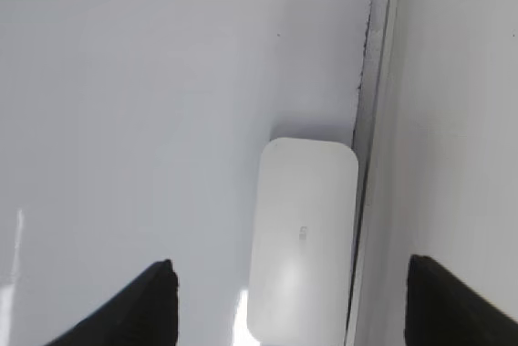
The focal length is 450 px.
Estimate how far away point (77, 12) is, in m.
0.316
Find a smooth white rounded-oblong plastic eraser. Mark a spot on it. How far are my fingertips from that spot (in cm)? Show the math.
Where the fingertips would meet: pixel (289, 288), depth ≈ 12.1 cm
Smooth white rounded-oblong plastic eraser: pixel (306, 184), depth ≈ 29.1 cm
Ahead = object depth - fingertip depth = 29.1 - 12.1 = 17.0 cm
Right of the fingertips ≈ 1.0 cm
Down from the fingertips ≈ -3.2 cm
Straight-line distance = √(ahead² + right² + down²) = √(17.0² + 1.0² + (-3.2)²) = 17.3 cm
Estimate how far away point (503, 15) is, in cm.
30.6
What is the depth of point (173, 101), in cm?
31.3
